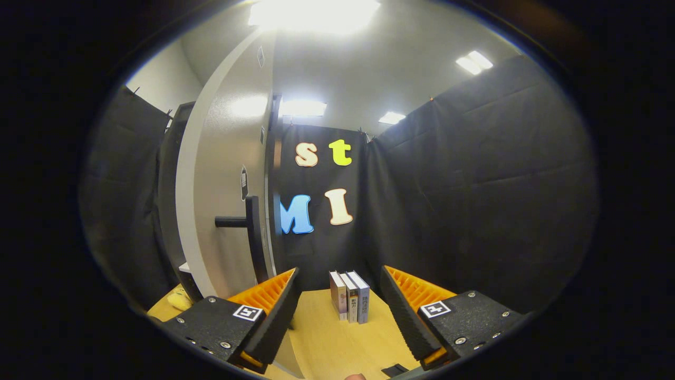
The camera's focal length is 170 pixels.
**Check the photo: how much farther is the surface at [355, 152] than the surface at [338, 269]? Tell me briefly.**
About 340mm further away.

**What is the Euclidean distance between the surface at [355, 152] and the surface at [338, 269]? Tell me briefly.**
1088mm

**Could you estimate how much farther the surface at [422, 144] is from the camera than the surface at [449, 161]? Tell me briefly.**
Close to 169mm.

